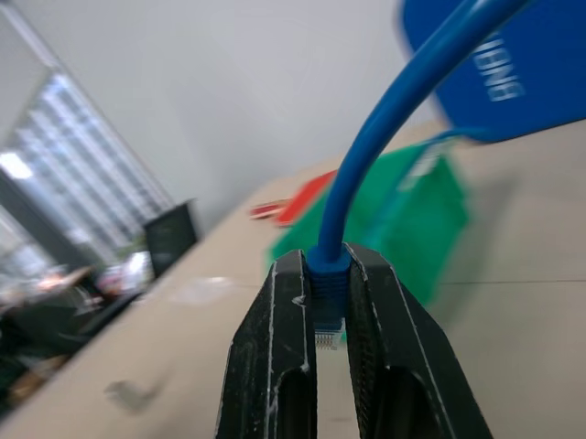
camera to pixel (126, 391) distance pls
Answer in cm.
36.4 cm
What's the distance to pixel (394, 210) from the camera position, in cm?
24.4 cm
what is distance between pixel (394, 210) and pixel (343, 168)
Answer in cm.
18.3 cm
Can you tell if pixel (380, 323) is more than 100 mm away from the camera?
Nope
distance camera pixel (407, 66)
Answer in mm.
62 mm
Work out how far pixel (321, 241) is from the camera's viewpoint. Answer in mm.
84 mm
